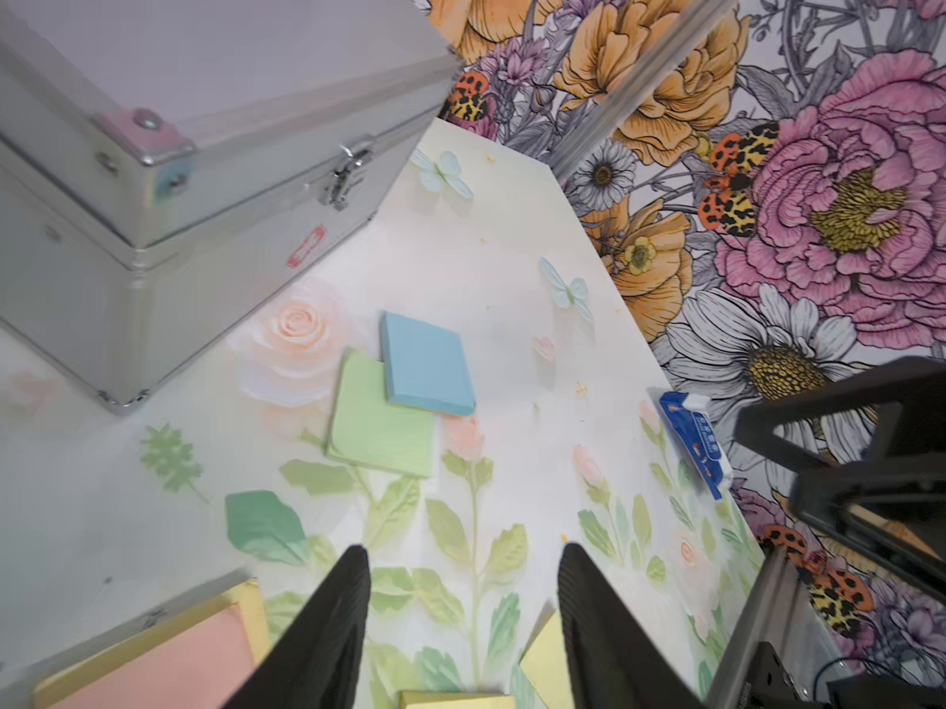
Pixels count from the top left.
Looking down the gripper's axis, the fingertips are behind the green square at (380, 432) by sixteen centimetres.
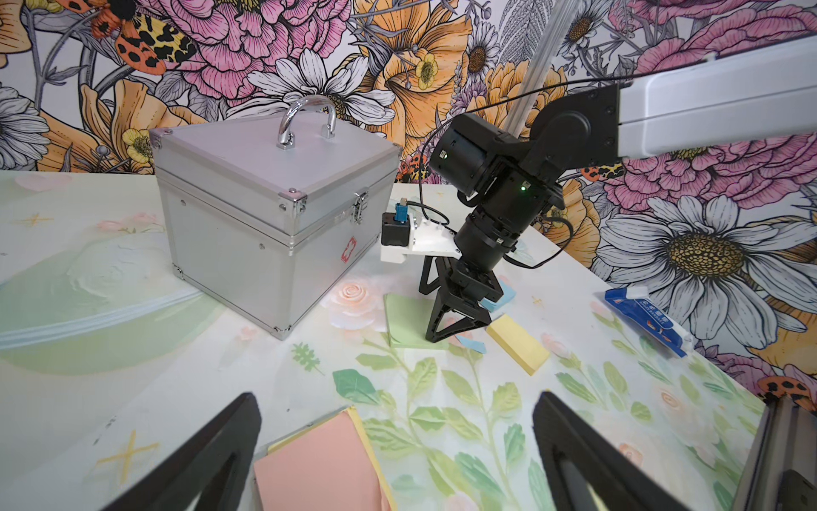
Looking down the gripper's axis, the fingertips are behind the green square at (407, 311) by twenty-five centimetres.
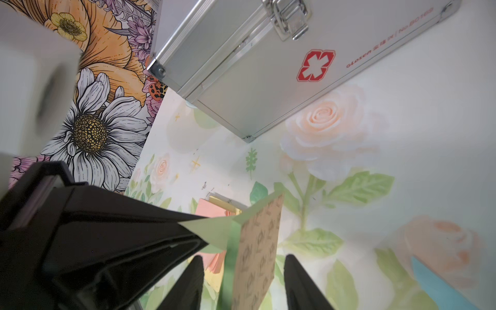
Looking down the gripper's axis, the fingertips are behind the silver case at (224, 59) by thirteen centimetres.
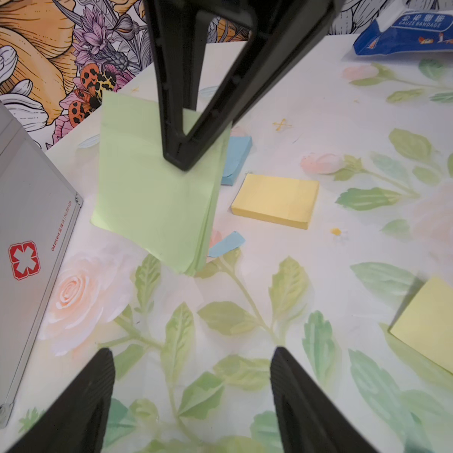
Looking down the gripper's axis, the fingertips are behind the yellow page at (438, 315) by seven centimetres.
